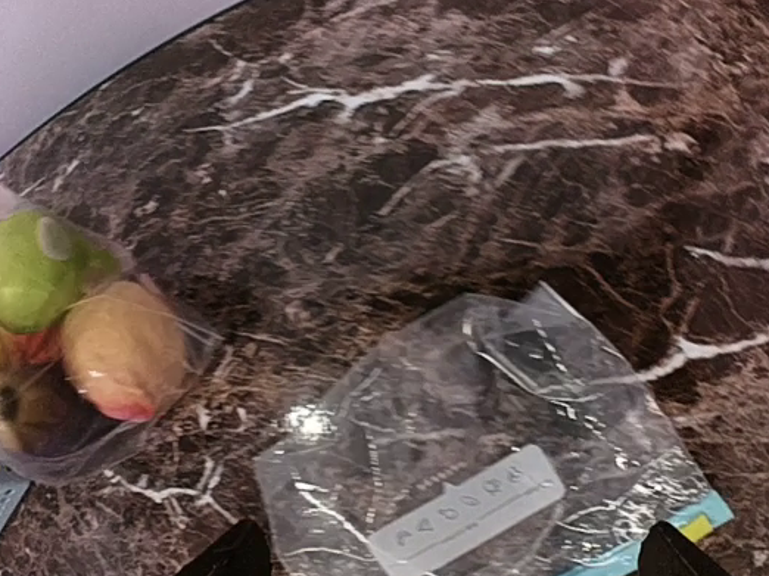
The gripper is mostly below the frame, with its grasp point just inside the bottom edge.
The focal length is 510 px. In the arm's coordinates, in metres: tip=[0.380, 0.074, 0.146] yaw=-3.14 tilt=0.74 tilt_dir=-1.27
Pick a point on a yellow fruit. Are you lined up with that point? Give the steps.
Yellow fruit: pixel (121, 335)
Spot straight below the gripper: (528, 485)
Offset right in the picture ≈ -0.190 m
Offset up in the picture ≈ 0.063 m
Picture right, in the arm's axes = (cos(yaw), sin(yaw)) = (cos(-3.14), sin(-3.14)) = (-1.000, -0.002)
Picture up, in the arm's axes = (-sin(yaw), cos(yaw)) = (0.002, -1.000)
Move = offset right × picture right + offset up × picture up = -0.190 × (-1.000, -0.002) + 0.063 × (0.002, -1.000) = (0.190, -0.063) m
Target = tip + move = (0.380, 0.074) + (0.190, -0.063) = (0.570, 0.011) m
Distance to move = √(0.190² + (-0.063)²) = 0.200 m
Lined up (within 0.02 m)? 0.200 ≥ 0.02, so no
